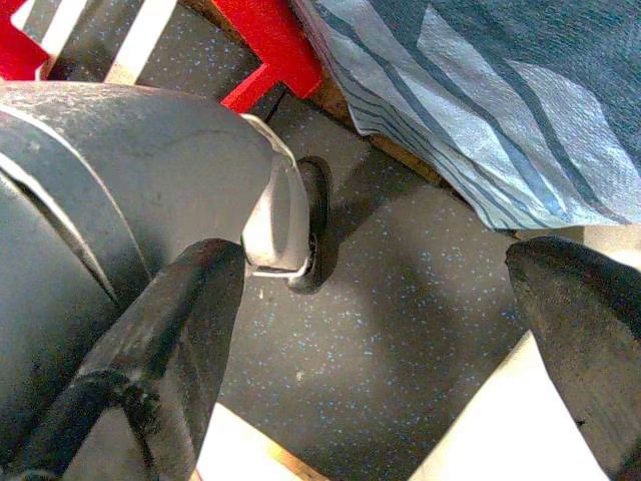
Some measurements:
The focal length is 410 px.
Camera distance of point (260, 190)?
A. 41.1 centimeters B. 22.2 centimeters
B
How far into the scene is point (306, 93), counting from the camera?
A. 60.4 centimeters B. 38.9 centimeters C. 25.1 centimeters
A
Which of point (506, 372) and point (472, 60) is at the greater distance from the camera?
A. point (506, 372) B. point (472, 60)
A
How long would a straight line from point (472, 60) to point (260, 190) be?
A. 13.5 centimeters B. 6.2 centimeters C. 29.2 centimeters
A
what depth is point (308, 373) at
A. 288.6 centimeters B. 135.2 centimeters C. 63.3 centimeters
C
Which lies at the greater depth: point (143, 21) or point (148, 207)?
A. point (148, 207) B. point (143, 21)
B
